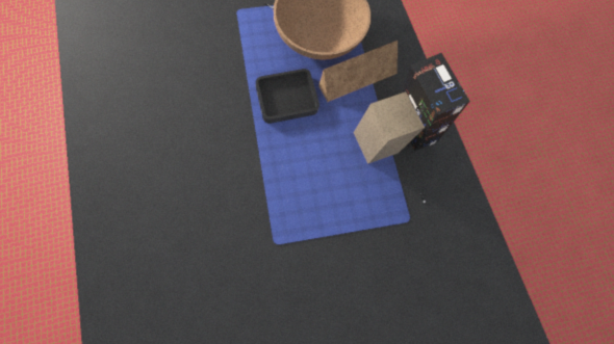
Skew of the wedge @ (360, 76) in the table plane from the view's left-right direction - 26°
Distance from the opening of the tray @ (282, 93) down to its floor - 1.6 centimetres
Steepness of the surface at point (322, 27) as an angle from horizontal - 0°
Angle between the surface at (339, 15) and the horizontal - 39°
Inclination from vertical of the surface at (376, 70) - 30°
